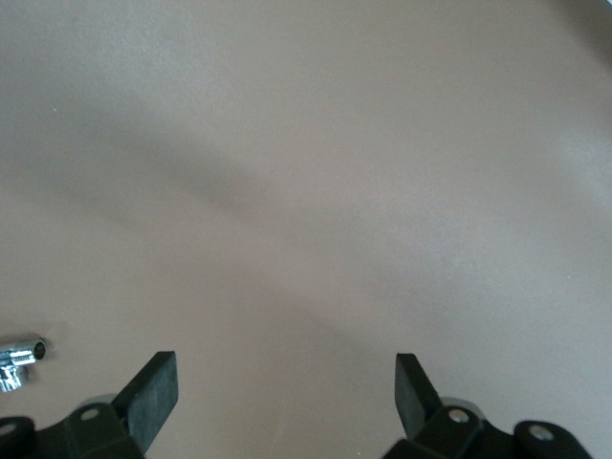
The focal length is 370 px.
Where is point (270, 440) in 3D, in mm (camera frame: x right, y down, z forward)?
(-37, 196, 349)

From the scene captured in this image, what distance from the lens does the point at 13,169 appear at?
280mm

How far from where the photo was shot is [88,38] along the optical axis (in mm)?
264

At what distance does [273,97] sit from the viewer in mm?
281

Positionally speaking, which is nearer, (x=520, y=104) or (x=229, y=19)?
(x=229, y=19)

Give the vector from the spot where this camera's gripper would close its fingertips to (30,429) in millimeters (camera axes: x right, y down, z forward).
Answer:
(-64, -10, -66)

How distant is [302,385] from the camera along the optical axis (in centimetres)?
33.9

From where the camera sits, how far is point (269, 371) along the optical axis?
0.333 meters

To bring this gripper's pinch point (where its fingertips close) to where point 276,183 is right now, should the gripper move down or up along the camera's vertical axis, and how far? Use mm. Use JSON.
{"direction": "up", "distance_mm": 102}

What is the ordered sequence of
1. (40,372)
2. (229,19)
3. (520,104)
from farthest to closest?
(40,372), (520,104), (229,19)

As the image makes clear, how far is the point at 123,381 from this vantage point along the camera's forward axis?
325 millimetres

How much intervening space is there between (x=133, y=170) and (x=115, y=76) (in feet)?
0.225

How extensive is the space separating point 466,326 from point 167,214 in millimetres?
279

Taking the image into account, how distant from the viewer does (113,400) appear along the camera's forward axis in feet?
0.380

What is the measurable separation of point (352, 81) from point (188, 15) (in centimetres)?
12.8

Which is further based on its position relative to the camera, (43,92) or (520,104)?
(520,104)

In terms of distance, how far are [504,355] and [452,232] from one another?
13.5cm

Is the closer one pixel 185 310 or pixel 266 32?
pixel 266 32

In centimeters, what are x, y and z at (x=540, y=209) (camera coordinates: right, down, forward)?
(20.0, -2.0, 31.7)

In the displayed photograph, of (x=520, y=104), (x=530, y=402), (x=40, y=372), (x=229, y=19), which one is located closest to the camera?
(x=229, y=19)

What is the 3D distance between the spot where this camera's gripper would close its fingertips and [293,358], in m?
0.175

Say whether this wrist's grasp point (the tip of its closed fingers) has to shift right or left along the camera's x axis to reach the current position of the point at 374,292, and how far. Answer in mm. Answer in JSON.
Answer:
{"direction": "right", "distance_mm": 67}

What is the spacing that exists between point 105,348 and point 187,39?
0.854 feet

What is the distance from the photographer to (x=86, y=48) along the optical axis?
265 mm

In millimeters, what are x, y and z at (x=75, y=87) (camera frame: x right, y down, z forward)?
(-172, -107, 270)

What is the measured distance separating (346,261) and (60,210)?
23.2cm

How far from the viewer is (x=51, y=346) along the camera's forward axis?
12.31 inches
